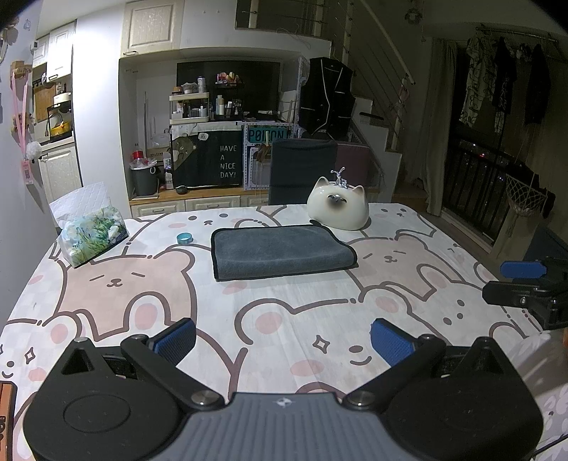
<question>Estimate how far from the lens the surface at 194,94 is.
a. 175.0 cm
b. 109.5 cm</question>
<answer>a. 175.0 cm</answer>
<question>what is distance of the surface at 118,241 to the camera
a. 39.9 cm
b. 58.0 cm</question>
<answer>b. 58.0 cm</answer>
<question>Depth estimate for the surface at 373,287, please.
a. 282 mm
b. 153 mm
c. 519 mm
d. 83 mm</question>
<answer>c. 519 mm</answer>
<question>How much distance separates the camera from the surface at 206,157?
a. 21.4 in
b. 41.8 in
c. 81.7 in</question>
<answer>c. 81.7 in</answer>
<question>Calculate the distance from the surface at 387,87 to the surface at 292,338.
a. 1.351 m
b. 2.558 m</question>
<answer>b. 2.558 m</answer>
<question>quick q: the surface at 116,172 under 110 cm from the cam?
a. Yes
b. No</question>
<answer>b. No</answer>
